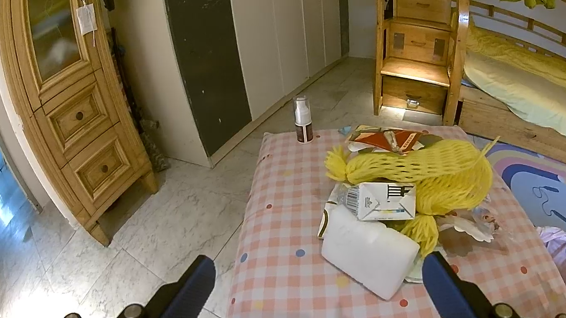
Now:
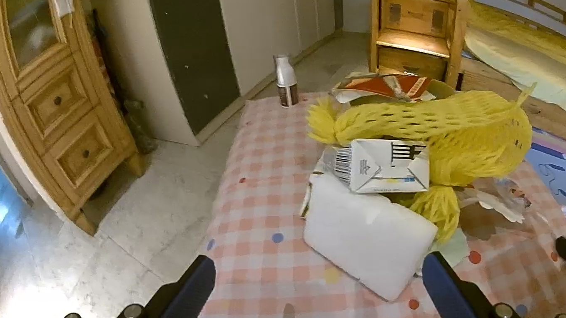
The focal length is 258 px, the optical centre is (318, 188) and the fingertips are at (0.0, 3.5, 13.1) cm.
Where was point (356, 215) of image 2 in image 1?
[361, 237]
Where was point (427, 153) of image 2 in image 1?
[414, 191]
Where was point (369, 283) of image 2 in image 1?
[370, 287]
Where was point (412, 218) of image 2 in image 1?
[402, 239]
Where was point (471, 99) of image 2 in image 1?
[450, 149]
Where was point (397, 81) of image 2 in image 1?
[394, 136]
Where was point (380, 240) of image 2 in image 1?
[378, 255]
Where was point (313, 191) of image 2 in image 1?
[328, 218]
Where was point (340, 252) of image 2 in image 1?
[349, 264]
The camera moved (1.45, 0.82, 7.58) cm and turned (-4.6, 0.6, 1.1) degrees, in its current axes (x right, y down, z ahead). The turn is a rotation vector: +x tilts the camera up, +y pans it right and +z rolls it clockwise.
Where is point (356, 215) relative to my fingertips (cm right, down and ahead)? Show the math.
In image 1: (361, 237)
Lens distortion: small
With the camera's turn undone = (361, 237) rotated by (4.6, -0.6, -1.1) degrees = (358, 215)
Shift in x = 358 - 356 = 2 px, too small to triangulate
Estimated depth ~ 18.5 cm
Right of the camera = (x - centre x) * depth / focal length = (356 - 318) * 18.5 / 258 = 2.7 cm
Down from the camera = (y - centre y) * depth / focal length = (215 - 188) * 18.5 / 258 = 1.9 cm
From the fingertips = (right, down, depth) - fingertips = (2.7, 1.9, 18.5) - (0.0, 3.5, 13.1) = (2.7, -1.6, 5.4) cm
Between the fingers? no
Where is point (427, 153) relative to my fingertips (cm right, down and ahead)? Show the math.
In image 1: (414, 191)
Lens distortion: too large to triangulate
Estimated depth ~ 18.9 cm
Right of the camera ~ 8.6 cm
Down from the camera ~ -2.7 cm
From the fingertips = (right, down, depth) - fingertips = (8.6, -2.7, 18.9) - (0.0, 3.5, 13.1) = (8.6, -6.2, 5.8) cm
Between the fingers? no
